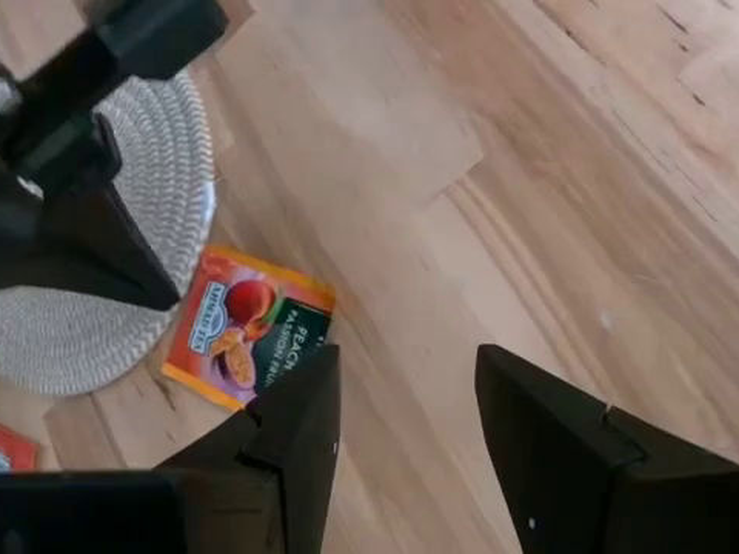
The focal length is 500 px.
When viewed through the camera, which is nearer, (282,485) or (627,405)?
(282,485)

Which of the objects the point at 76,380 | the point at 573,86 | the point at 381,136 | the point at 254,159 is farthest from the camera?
the point at 76,380

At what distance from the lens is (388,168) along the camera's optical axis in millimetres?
201

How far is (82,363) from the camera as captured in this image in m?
0.251

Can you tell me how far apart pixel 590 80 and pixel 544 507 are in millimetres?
153

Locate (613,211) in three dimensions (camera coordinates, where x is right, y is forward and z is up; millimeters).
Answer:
(82, 166, 22)

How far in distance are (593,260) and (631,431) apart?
0.365 ft

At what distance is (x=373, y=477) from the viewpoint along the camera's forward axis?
7.31 inches

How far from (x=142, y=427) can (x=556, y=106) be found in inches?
8.88

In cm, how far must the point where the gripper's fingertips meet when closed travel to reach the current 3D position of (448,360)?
7.5

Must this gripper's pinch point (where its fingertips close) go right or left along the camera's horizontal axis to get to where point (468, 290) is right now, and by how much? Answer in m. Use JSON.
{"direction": "right", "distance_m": 0.026}

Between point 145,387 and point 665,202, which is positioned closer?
point 665,202

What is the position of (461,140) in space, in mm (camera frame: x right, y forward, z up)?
(35, 191, 52)

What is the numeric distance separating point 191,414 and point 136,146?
13.7cm

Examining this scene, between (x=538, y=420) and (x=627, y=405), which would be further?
(x=627, y=405)

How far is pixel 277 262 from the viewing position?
21.6cm

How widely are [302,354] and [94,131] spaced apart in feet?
0.360

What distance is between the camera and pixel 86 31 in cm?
14.2

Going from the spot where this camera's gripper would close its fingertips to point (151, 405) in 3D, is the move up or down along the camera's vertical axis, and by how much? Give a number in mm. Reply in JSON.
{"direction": "down", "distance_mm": 42}

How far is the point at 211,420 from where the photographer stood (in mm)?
218

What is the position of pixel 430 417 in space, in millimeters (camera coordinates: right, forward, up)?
(22, 180, -51)

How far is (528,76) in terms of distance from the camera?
18.3 centimetres

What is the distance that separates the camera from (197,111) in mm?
245

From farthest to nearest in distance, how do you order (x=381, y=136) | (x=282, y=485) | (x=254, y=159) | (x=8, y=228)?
(x=254, y=159) → (x=381, y=136) → (x=8, y=228) → (x=282, y=485)

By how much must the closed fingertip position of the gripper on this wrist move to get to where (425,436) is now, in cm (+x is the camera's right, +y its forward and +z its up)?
(1.0, 7.1, -3.9)

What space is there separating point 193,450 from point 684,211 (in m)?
0.161

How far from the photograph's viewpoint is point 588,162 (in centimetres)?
17.1
